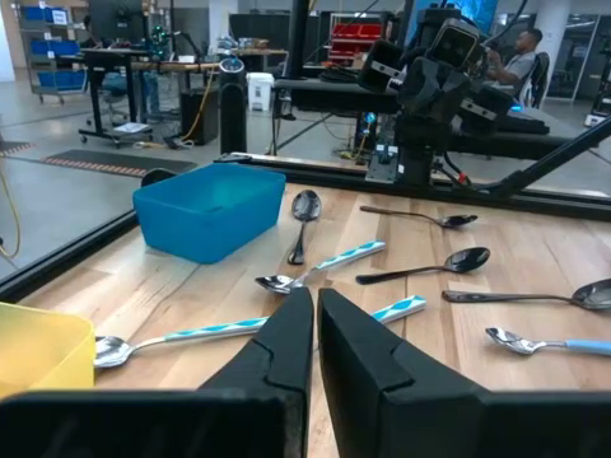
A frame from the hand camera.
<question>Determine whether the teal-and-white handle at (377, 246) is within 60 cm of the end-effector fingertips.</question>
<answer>Yes.</answer>
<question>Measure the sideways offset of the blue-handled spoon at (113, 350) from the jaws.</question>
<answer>Left by 13.9 cm.</answer>
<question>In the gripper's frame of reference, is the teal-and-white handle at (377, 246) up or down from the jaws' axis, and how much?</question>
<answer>Down by 13.5 cm.</answer>
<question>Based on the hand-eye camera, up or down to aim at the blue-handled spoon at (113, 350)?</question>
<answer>Down.</answer>
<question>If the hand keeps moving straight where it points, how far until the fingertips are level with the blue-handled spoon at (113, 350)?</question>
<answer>17.4 cm.</answer>
